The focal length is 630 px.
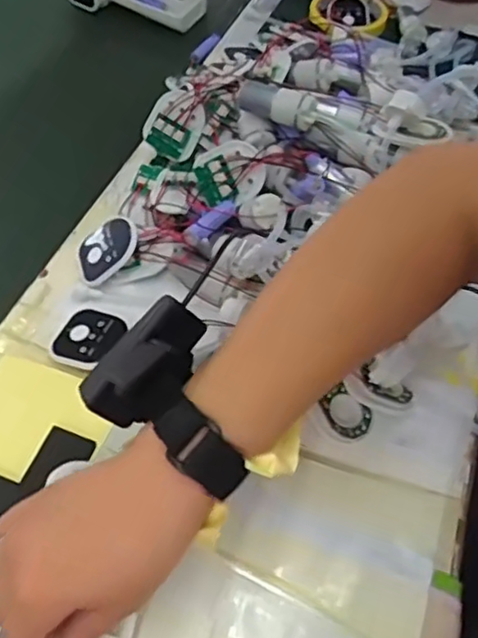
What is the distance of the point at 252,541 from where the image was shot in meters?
0.39

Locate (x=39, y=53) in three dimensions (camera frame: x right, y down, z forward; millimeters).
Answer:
(-285, -378, 854)

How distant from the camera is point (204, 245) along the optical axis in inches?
19.11

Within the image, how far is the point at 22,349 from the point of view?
1.507 feet

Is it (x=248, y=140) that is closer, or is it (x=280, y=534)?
(x=280, y=534)

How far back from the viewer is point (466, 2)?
0.76 meters

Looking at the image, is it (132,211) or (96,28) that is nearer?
(132,211)

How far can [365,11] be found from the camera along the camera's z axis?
74.8cm

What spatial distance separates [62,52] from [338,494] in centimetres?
71.3

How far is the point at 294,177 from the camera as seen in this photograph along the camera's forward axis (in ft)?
1.63

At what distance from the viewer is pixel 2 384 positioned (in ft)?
1.45

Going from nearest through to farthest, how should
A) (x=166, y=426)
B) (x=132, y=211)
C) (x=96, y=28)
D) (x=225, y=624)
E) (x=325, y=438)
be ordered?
(x=166, y=426) < (x=225, y=624) < (x=325, y=438) < (x=132, y=211) < (x=96, y=28)

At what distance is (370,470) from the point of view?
16.81 inches

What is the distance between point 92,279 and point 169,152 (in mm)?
139

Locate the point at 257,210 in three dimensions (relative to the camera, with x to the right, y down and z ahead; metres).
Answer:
(0.013, -0.081, 0.461)

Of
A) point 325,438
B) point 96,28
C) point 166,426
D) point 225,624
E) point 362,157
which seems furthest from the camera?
point 96,28

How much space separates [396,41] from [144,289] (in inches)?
17.14

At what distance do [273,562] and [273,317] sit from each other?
165 mm

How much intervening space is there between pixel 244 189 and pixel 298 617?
29.1 cm

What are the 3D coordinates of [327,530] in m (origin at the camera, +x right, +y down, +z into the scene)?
(0.053, 0.125, 0.399)

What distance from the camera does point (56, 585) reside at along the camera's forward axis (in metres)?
0.29

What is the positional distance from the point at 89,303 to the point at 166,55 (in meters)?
0.45

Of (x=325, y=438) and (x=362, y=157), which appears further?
(x=362, y=157)
